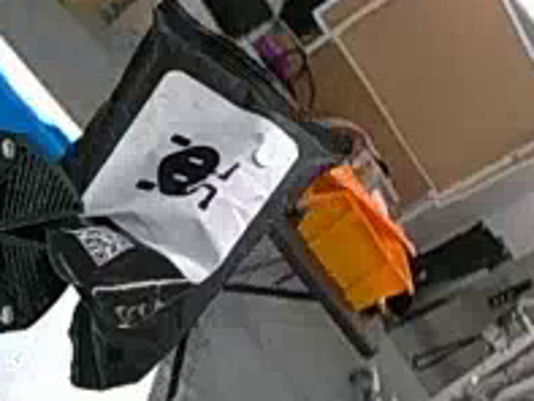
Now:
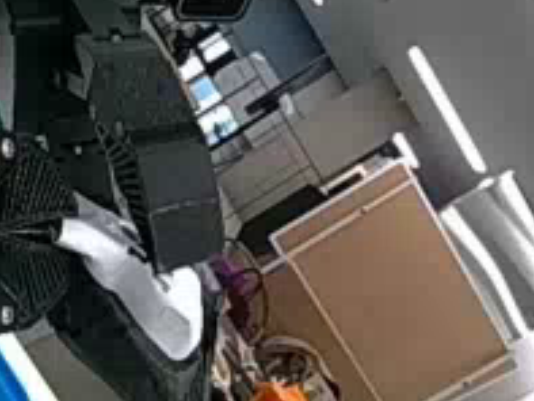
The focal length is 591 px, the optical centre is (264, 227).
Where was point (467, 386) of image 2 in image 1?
[516, 159]
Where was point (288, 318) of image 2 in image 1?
[334, 98]
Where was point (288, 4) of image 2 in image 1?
out of view
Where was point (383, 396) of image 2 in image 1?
[430, 172]
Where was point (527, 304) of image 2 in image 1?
out of view
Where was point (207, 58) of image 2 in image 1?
out of view
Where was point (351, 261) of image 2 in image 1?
[400, 35]
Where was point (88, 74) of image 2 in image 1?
out of view
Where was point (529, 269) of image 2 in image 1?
out of view
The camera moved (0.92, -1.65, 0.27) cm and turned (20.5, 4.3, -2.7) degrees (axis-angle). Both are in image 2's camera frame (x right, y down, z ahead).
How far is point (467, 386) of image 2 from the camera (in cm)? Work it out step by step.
Same point in image 1: (516, 159)
Lens distortion: small
Corrected for the turn = (516, 159) rotated by (-20.5, -4.3, 2.7) degrees = (469, 384)
Parallax in x = 469 - 467 = 2 px, too small to triangulate
Depth by eye ≈ 348.3 cm
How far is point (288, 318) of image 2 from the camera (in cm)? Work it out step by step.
Same point in image 1: (334, 98)
Lens distortion: small
Corrected for the turn = (334, 98) rotated by (-20.5, -4.3, 2.7) degrees = (289, 315)
Parallax in y = 315 - 318 = -3 px, too small to triangulate
Depth by eye ≈ 339.7 cm
